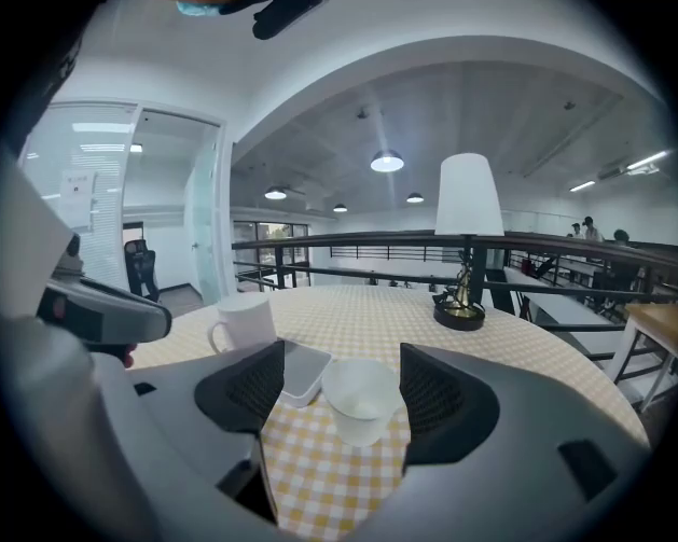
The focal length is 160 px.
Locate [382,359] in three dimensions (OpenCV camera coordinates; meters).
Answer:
(0.072, 0.150, 0.252)

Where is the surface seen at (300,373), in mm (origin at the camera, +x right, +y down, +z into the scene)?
(-57, 148, 212)

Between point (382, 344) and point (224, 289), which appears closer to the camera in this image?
point (382, 344)

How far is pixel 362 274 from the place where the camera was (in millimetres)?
932

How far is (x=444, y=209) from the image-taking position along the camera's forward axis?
295 mm

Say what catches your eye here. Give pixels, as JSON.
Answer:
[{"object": "dark railing", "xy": [353, 247]}, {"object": "office chair", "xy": [138, 265]}]

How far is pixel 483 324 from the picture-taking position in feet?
1.005

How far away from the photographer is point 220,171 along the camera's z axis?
1.316 meters

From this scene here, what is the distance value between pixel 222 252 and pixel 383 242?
1.595 meters

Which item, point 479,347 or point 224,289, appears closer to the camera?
point 479,347

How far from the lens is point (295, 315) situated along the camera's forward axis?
0.441 m

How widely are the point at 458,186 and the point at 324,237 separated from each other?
79.9 cm

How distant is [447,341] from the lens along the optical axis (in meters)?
0.277

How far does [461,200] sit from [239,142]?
6.971 feet

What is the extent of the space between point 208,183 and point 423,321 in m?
2.191

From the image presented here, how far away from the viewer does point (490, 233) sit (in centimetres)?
23.6

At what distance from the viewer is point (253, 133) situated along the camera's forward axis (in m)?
1.233

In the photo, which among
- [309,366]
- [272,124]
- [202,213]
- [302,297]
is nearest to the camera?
[309,366]
